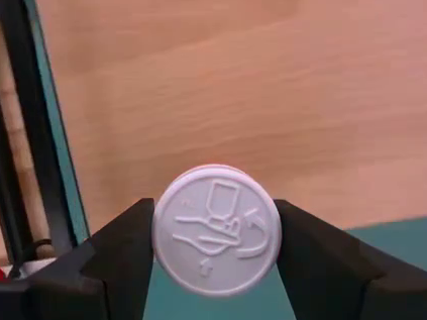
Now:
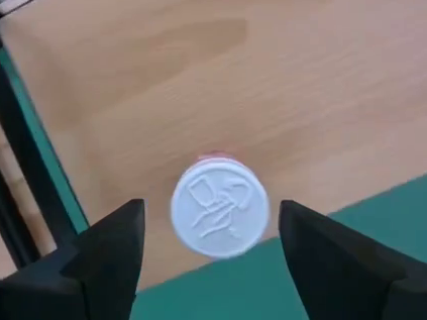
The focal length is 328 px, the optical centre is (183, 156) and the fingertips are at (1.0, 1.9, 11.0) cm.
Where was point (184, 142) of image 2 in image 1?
[201, 116]
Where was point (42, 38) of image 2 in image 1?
out of view
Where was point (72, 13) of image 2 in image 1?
out of view
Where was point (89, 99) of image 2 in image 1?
[106, 49]
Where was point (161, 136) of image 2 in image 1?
[177, 105]
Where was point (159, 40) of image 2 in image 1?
out of view
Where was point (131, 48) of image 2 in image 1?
[163, 2]
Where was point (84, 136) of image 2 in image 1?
[92, 88]
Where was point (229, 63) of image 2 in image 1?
[270, 37]
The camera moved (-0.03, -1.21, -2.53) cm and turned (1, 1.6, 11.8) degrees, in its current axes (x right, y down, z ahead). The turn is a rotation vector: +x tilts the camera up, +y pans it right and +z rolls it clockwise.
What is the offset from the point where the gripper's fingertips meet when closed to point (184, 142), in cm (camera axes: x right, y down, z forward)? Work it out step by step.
Same point in image 1: (201, 116)
Lens distortion: small
Corrected for the turn = (201, 116) rotated by (-1, -1.6, -11.8) degrees = (184, 120)
Shift in y = 120 - 142 = -22 px
Pixels from centre = 120 - 156 = -36 px
Depth = (focal length * move down - pixels from centre * move ahead) / shift = (328 * (-1.21) - (-36) * (-2.53)) / (-22) = (-396.88 - 91.08) / (-22) = -487.96 / (-22) = 22.2 cm
Right of the camera = (x - centre x) * depth / focal length = (184 - 183) * 22.2 / 328 = 0.1 cm
Down from the camera = (y - centre y) * depth / focal length = (142 - 156) * 22.2 / 328 = -0.9 cm
From the fingertips = (right, down, depth) - fingertips = (0.1, -0.9, 22.2) - (1.0, 1.9, 11.0) = (-0.9, -2.8, 11.2) cm
If I closed now, would that point be between the fingertips? no
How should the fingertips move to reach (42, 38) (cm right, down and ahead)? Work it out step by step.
Same point in image 1: out of view, so can't triangulate
Estimated depth ≈ 22.7 cm
Right of the camera = (x - centre x) * depth / focal length = (42 - 183) * 22.7 / 328 = -9.8 cm
Down from the camera = (y - centre y) * depth / focal length = (38 - 156) * 22.7 / 328 = -8.2 cm
From the fingertips = (right, down, depth) - fingertips = (-9.8, -8.2, 22.7) - (1.0, 1.9, 11.0) = (-10.8, -10.1, 11.7) cm
If I closed now, would that point be between the fingertips? no
